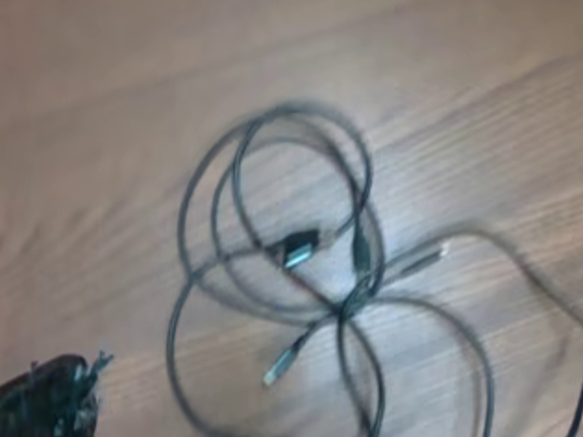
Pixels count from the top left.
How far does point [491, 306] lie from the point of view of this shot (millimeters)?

Roughly 483 mm from the viewpoint.

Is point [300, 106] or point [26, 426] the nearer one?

Point [26, 426] is in front.

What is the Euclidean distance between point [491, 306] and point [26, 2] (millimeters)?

~469 mm

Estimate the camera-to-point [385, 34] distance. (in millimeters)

It's about 533 mm away.

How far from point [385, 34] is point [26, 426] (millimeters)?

About 501 mm.

